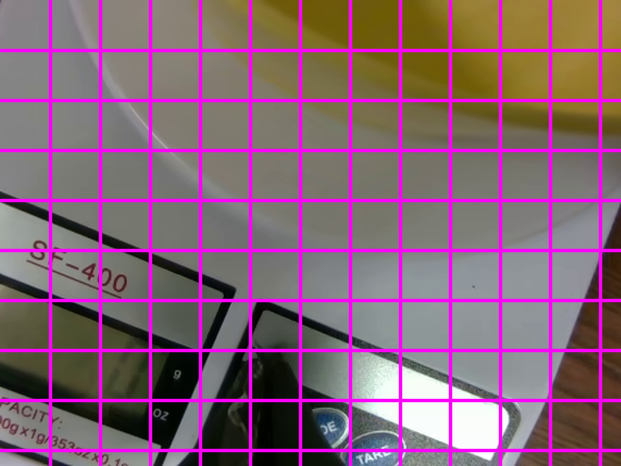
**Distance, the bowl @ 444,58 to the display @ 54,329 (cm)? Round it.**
10 centimetres

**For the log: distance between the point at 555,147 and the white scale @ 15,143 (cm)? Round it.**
11 centimetres

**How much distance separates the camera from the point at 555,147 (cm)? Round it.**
9 centimetres

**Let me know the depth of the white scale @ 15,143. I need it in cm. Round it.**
9 centimetres

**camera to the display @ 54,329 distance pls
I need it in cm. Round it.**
9 centimetres

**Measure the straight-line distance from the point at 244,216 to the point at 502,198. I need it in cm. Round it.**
5 centimetres

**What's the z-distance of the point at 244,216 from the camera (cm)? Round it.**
9 centimetres

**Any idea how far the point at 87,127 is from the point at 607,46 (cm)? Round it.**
11 centimetres

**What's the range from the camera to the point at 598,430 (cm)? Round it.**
13 centimetres

